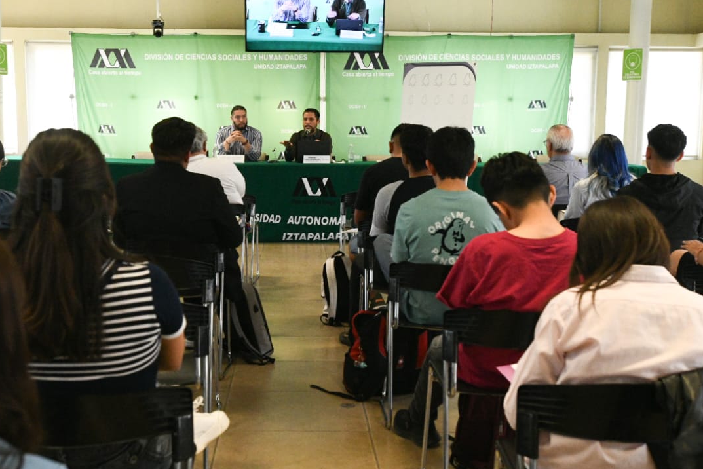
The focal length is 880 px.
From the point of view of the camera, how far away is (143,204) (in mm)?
3623

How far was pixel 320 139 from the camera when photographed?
29.7ft

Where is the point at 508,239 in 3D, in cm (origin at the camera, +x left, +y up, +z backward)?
(-47, -2, -265)

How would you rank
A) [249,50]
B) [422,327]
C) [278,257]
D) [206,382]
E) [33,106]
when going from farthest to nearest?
[33,106] → [249,50] → [278,257] → [422,327] → [206,382]

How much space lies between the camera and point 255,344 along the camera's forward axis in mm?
4479

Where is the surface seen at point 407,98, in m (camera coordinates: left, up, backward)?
(-0.67, 1.64, -10.81)

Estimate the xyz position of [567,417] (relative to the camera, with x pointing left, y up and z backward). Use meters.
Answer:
(-0.44, -0.38, -1.82)

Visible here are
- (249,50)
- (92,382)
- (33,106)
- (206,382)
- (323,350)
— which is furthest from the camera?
(33,106)

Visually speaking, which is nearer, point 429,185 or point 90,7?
point 429,185

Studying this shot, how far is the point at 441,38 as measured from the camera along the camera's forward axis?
12.3 m

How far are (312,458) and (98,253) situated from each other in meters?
1.68

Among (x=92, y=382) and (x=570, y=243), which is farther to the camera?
(x=570, y=243)

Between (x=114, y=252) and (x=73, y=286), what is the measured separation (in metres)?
0.13

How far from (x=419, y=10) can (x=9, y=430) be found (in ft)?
40.7

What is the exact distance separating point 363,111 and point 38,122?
477 cm

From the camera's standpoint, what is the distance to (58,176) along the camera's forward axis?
5.74 ft

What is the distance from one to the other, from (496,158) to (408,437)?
119cm

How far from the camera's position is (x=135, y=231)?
3655mm

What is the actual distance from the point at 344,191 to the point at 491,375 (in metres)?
6.10

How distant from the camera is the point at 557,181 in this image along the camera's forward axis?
540cm

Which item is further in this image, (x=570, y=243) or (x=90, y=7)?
(x=90, y=7)

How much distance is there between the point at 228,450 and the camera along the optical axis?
3.27 m

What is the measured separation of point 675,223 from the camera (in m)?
3.81
